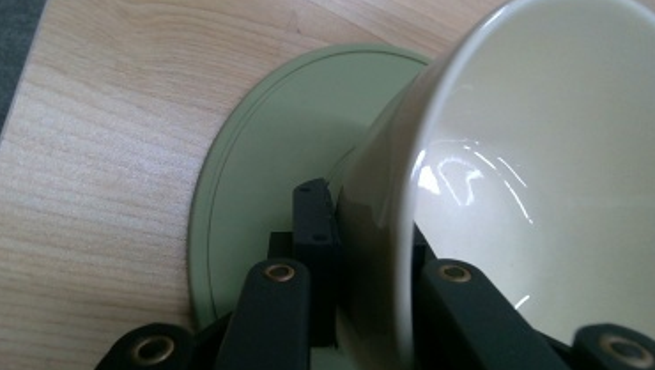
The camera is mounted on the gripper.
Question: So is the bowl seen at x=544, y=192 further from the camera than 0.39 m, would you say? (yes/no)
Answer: No.

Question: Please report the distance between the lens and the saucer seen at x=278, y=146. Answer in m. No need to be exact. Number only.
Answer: 0.13

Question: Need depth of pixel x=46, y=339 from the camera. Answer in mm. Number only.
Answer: 93

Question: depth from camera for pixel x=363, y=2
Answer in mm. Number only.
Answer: 162

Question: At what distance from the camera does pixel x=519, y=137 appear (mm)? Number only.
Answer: 154

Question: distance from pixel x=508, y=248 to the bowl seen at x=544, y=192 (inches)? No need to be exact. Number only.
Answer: 1

